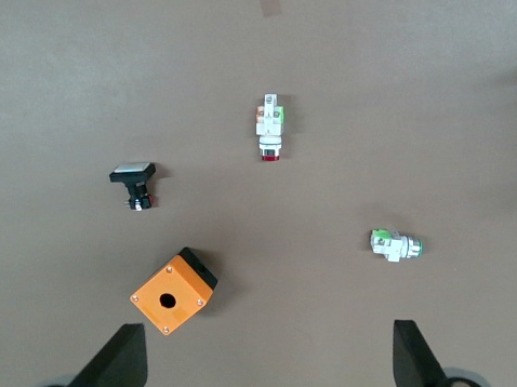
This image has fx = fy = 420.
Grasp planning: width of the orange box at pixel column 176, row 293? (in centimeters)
9.6 centimeters
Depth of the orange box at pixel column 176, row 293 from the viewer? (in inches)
21.2 inches
